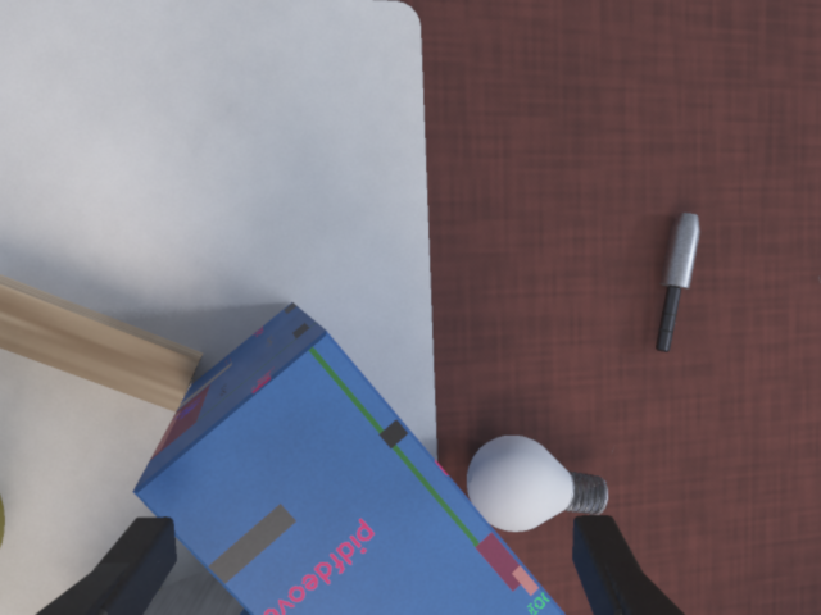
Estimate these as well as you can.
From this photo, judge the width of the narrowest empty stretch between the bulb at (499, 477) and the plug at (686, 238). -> around 6.3 cm
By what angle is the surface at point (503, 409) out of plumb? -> around 90°
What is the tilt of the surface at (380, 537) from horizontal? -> around 0°
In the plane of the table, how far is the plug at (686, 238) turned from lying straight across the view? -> around 79°
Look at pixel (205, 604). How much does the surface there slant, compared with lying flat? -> around 90°
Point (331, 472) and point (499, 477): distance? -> around 13.3 cm
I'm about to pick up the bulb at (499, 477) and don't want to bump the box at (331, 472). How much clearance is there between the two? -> around 0.8 cm
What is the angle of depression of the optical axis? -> around 77°
